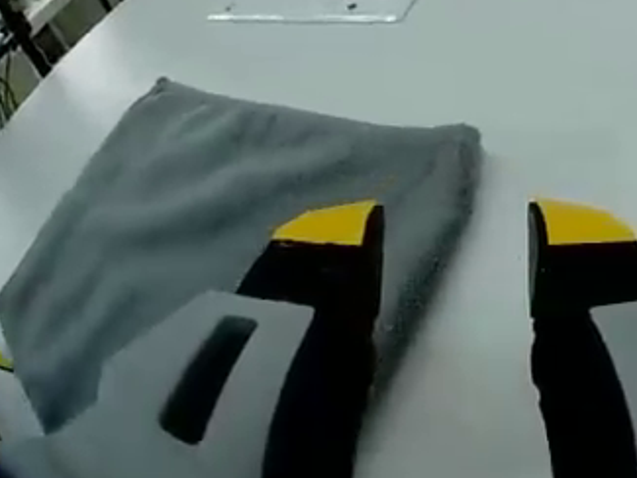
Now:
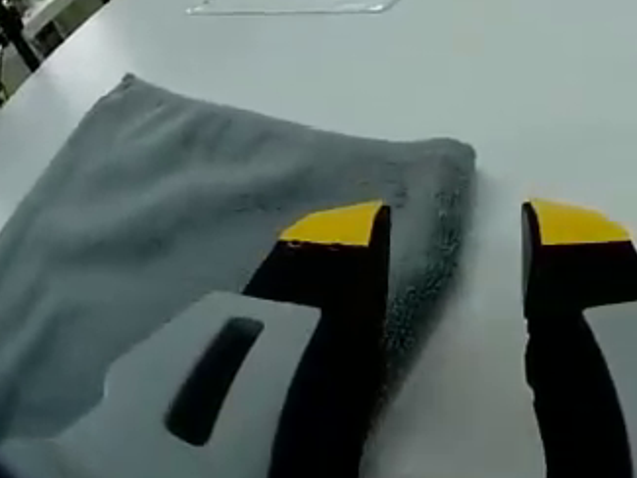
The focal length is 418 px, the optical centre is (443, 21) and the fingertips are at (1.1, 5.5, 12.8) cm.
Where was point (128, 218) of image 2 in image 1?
[186, 207]
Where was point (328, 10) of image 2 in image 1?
[344, 20]
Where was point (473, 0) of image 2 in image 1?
[474, 13]
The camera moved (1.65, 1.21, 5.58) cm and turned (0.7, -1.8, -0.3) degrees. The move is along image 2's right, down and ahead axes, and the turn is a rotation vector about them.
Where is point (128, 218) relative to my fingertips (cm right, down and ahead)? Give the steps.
Match in image 1: (186, 207)
Lens distortion: too large to triangulate
Depth by eye ≈ 17.7 cm
Right of the camera ≈ -19.1 cm
Down from the camera ≈ 11.9 cm
From the fingertips = (right, down, depth) − fingertips = (-19.1, 11.9, 17.7) − (1.1, 5.5, 12.8) = (-20.2, 6.4, 4.9) cm
Would the fingertips close on that exact spot? no
